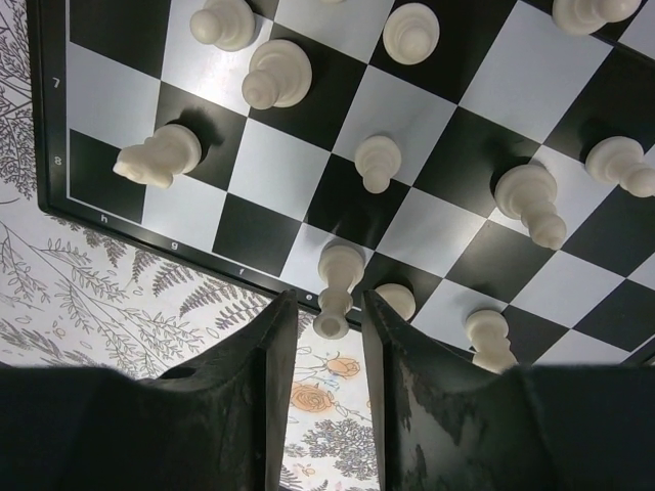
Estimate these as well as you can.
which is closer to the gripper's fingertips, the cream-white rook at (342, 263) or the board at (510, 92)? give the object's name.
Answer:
the cream-white rook
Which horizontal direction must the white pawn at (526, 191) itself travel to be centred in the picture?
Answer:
left
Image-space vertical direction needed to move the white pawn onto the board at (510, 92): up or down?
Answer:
up
